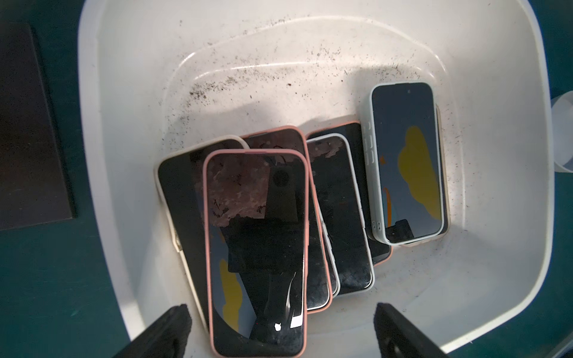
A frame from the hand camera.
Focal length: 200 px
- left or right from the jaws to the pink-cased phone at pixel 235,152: Left.
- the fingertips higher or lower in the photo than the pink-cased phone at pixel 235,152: Lower.
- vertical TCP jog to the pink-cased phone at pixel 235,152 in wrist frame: 4.7 centimetres up.
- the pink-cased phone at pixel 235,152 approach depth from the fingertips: 8.1 centimetres.
